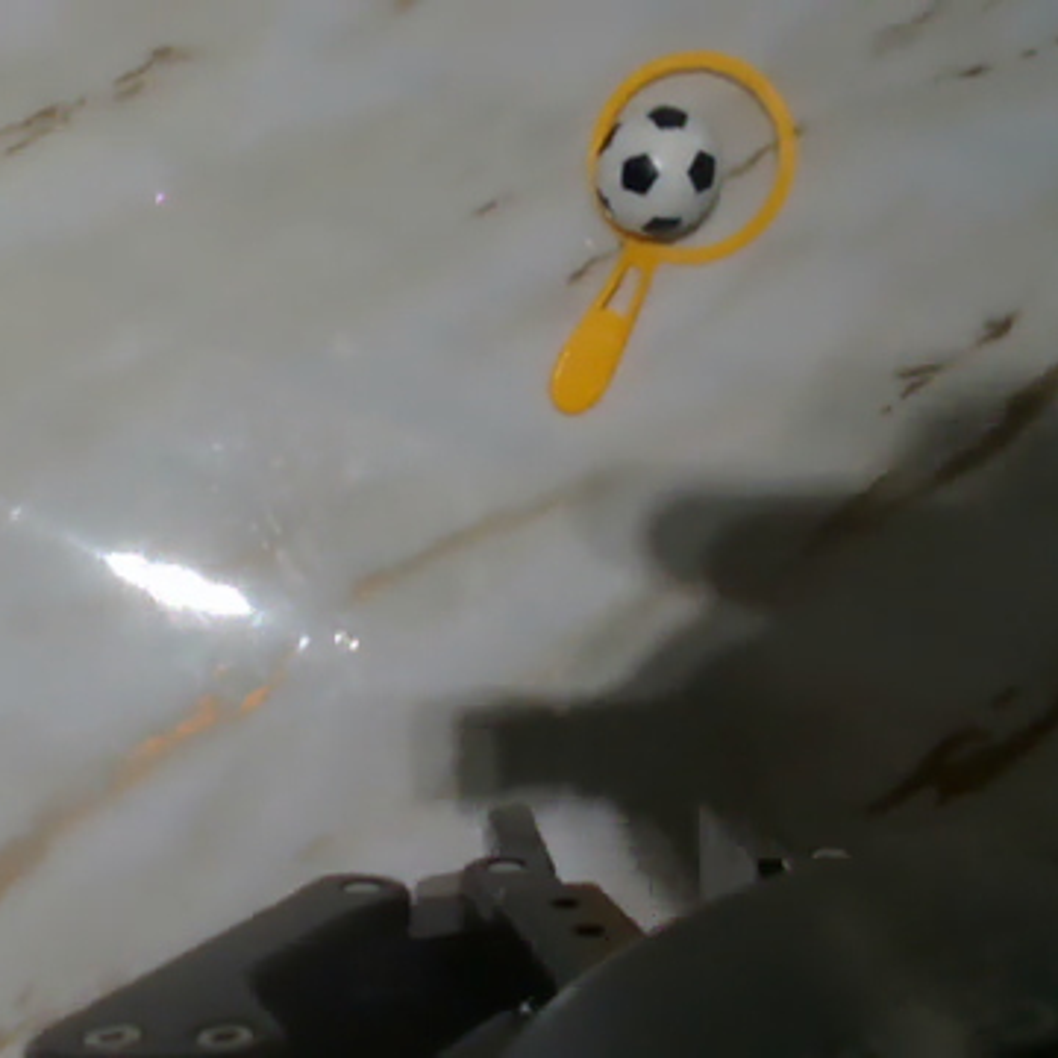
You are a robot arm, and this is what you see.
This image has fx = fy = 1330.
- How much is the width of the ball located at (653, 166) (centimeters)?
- 3.3 centimeters
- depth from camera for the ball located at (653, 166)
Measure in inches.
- 14.3 inches
